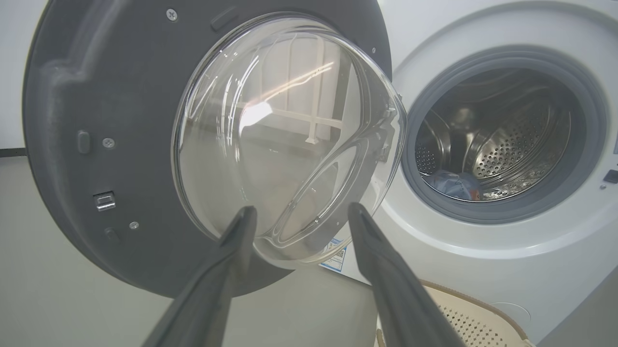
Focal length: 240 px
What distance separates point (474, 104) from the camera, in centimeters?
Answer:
Looking through the camera, point (474, 104) is about 66.9 cm away.
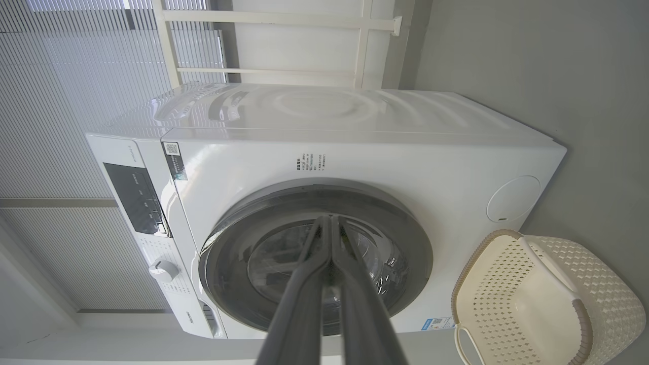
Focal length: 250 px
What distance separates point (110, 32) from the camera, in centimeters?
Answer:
Looking through the camera, point (110, 32) is about 94.4 cm away.
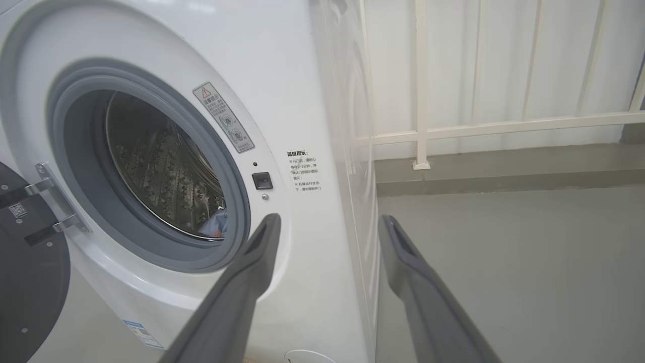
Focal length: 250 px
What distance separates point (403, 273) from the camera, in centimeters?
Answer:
Looking through the camera, point (403, 273) is about 7.3 cm away.
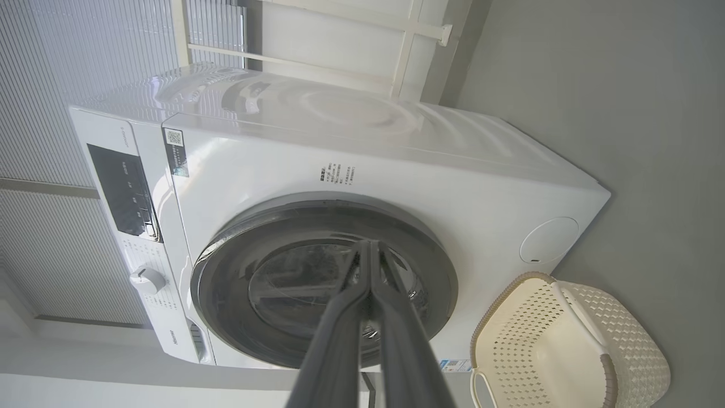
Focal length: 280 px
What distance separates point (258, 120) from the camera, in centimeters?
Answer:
Looking through the camera, point (258, 120) is about 38.9 cm away.
